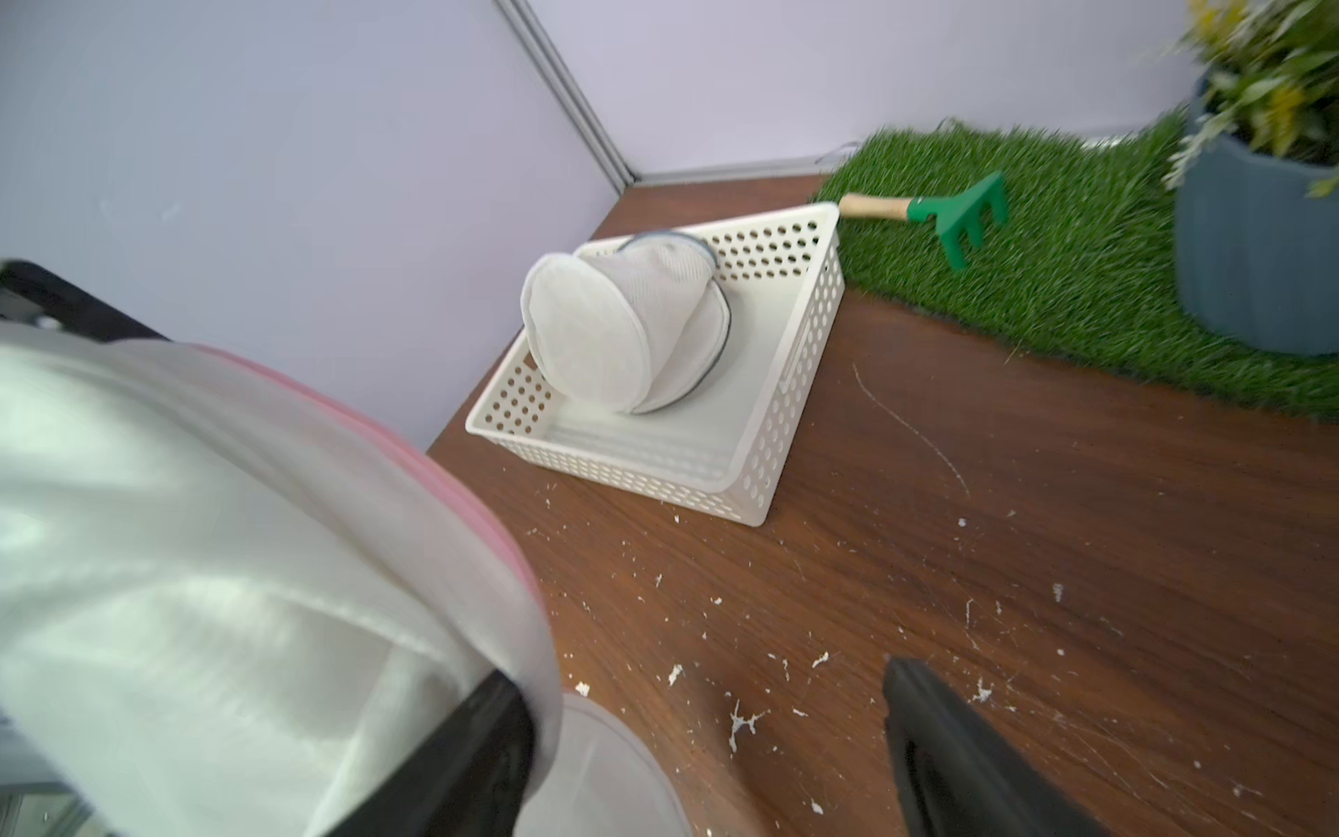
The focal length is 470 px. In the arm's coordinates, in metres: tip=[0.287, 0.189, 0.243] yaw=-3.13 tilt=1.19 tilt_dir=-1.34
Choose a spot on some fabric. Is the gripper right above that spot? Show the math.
Fabric: at (239, 646)
Spot straight below the gripper: (891, 776)
Gap right in the image ≈ -0.065 m
Gap up in the image ≈ 0.003 m
Image right, in the arm's axes = (cos(yaw), sin(yaw)) = (cos(-3.13), sin(-3.13)) = (-1.000, -0.012)
Image up, in the arm's axes = (-sin(yaw), cos(yaw)) = (0.012, -1.000)
Move = gap right * image right + gap up * image up = -0.065 * (-1.000, -0.012) + 0.003 * (0.012, -1.000) = (0.065, -0.002) m
Target = tip + move = (0.287, 0.189) + (0.065, -0.002) = (0.352, 0.187) m
Distance to move = sqrt(0.065^2 + (-0.002)^2) = 0.065 m
Lined up (within 0.02 m)? 0.065 >= 0.02, so no
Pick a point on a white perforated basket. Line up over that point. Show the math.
White perforated basket: at (699, 455)
Spot straight below the gripper: (891, 776)
Gap right in the image ≈ -0.112 m
Gap up in the image ≈ 0.228 m
Image right, in the arm's axes = (cos(yaw), sin(yaw)) = (cos(-3.13), sin(-3.13)) = (-1.000, -0.012)
Image up, in the arm's axes = (-sin(yaw), cos(yaw)) = (0.012, -1.000)
Move = gap right * image right + gap up * image up = -0.112 * (-1.000, -0.012) + 0.228 * (0.012, -1.000) = (0.115, -0.227) m
Target = tip + move = (0.287, 0.189) + (0.115, -0.227) = (0.402, -0.038) m
Distance to move = sqrt(0.115^2 + (-0.227)^2) = 0.254 m
Lined up to begin with (within 0.02 m)? 0.254 >= 0.02, so no
